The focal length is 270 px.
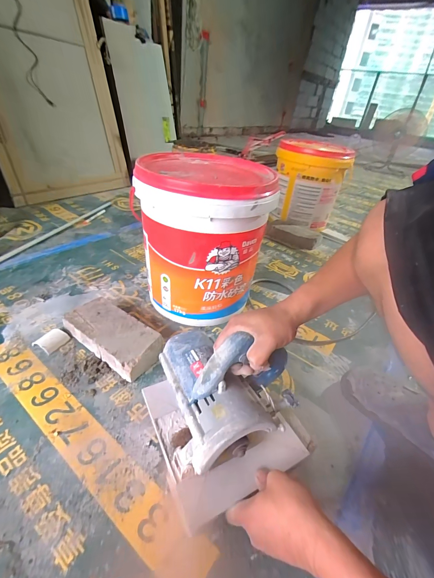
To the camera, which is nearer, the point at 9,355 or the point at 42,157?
the point at 9,355

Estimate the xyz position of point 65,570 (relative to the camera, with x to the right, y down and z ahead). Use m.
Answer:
(-0.177, 0.329, 0.320)

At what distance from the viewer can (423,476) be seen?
0.43 metres

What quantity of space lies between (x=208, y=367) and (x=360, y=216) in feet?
5.10

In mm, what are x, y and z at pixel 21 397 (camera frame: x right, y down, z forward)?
(-344, 190, 482)

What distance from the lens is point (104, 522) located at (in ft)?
1.18

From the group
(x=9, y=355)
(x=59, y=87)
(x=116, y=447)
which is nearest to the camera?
(x=116, y=447)

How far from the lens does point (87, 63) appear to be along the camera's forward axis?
111.2 cm

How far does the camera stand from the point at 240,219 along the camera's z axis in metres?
0.53

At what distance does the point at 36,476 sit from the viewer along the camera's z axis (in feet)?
1.29

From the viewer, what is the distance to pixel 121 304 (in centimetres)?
71.0

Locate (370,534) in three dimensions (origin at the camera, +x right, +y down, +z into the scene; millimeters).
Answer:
(211, 337, 376)

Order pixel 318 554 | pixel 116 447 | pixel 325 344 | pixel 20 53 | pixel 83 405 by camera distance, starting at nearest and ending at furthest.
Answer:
pixel 318 554, pixel 116 447, pixel 83 405, pixel 325 344, pixel 20 53

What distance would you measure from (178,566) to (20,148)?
4.541ft

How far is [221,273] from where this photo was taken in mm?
595

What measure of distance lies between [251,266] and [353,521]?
0.47 m

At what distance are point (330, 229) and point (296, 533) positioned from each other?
1276mm

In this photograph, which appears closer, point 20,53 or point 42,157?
point 20,53

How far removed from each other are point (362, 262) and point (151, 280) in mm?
469

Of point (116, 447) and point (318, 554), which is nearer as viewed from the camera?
point (318, 554)

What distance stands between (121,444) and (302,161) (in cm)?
110.7

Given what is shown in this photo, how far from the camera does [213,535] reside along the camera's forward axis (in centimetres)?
36.1

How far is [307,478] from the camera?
0.43 meters
